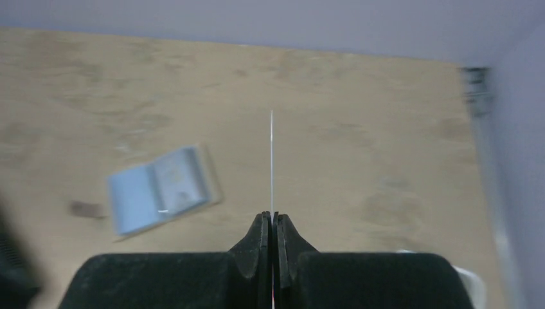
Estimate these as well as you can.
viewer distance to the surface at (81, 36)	558 mm.
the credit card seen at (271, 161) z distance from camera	438 mm.
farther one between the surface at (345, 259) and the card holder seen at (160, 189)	The card holder seen at (160, 189).
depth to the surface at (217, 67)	519 mm.
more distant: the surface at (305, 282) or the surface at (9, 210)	The surface at (9, 210).
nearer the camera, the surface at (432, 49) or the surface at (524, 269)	The surface at (524, 269).
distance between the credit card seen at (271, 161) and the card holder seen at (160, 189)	173 mm.
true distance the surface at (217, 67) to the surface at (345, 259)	531 mm.
